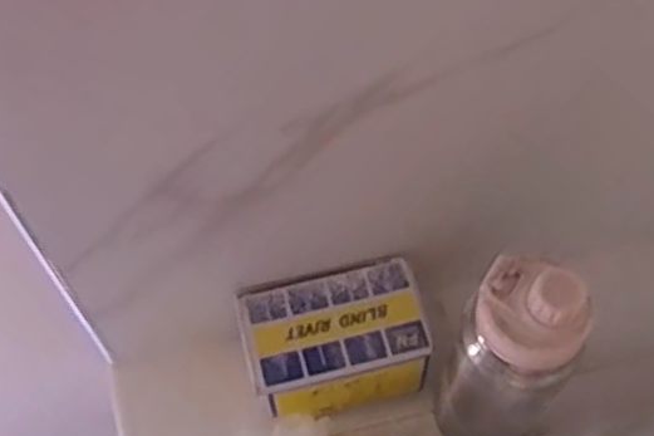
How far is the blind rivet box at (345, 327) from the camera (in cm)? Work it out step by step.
Endpoints: (247, 360), (426, 320)
True span ≈ 14.6 cm
Apparent span = √((426 − 247)² + (360 − 320)²) = 183 px
Focal length ≈ 870 px
Distance = focal length × true span / apparent span = 870 × 14.6 / 183 = 69.4 cm
